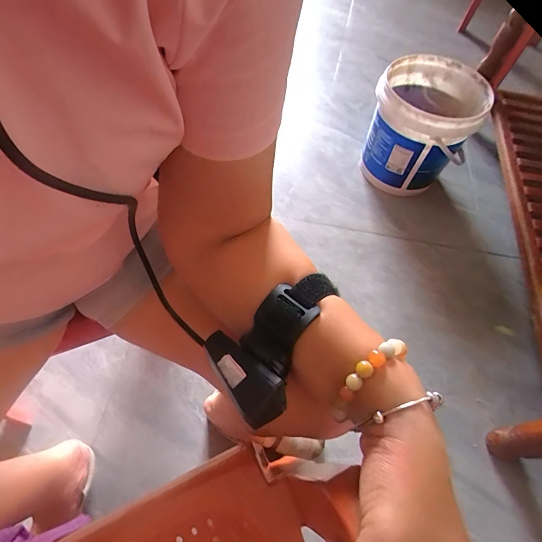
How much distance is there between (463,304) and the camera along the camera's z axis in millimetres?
832

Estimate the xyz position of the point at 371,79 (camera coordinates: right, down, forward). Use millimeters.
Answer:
(333, -634, 1147)

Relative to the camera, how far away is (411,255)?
906mm

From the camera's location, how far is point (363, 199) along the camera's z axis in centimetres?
99.1

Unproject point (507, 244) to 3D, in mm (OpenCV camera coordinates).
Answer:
(600, -67, 879)

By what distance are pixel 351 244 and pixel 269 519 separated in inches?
27.47

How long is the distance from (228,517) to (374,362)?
9.88 inches

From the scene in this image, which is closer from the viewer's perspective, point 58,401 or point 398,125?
point 58,401

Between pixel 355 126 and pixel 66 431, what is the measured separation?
3.699 ft

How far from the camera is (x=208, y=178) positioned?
228mm

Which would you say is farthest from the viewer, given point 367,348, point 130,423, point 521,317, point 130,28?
point 521,317

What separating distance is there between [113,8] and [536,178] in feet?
3.472

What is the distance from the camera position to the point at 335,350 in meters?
0.219

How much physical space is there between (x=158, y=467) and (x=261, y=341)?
0.531 m

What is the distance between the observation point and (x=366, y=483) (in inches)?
7.38

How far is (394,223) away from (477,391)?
450mm

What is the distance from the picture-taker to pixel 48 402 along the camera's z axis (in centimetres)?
67.0

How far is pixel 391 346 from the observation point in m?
0.213

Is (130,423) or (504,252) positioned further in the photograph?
(504,252)

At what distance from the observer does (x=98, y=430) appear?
2.167 ft

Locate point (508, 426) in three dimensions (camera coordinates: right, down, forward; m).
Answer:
(0.433, 0.285, 0.632)

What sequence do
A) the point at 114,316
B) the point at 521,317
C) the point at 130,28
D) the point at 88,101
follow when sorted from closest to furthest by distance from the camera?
the point at 130,28 → the point at 88,101 → the point at 114,316 → the point at 521,317

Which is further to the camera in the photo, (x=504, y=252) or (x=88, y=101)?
(x=504, y=252)
